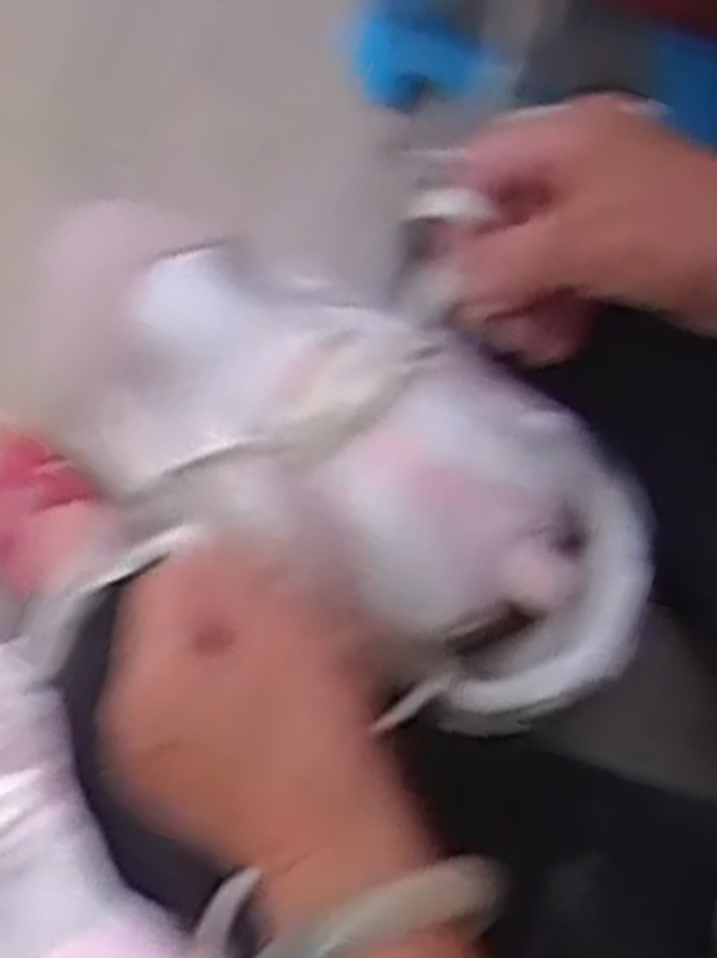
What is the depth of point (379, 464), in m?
0.461
